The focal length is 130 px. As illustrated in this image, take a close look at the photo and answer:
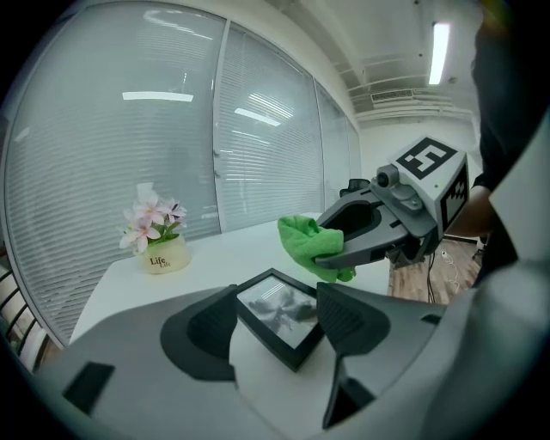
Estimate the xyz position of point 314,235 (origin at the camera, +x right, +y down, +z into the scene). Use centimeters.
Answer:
(4.0, 1.6, 12.3)

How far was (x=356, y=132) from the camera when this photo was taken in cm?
201.4

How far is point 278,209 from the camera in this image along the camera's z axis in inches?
32.60

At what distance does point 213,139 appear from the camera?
0.50 m

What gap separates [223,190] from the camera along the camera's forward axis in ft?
1.87

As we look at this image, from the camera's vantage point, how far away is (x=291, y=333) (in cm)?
11.9

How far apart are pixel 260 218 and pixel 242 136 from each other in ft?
1.52

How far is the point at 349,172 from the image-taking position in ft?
5.70

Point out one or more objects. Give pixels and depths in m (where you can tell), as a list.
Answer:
- white table (233, 250): 0.379 m
- blinds (113, 164)
- bunched green cloth (301, 236): 0.126 m

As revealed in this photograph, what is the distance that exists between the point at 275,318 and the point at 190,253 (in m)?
0.34

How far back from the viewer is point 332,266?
125 millimetres

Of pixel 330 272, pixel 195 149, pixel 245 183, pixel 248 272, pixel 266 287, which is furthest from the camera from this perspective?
pixel 245 183

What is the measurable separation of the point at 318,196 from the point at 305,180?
25.0cm

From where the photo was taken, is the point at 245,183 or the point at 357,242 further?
the point at 245,183

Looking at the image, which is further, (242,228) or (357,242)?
(242,228)

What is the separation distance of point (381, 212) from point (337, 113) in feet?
6.76

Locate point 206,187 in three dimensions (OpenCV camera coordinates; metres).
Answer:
(-0.301, -0.144, 0.523)

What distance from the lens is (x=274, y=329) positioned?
0.13m
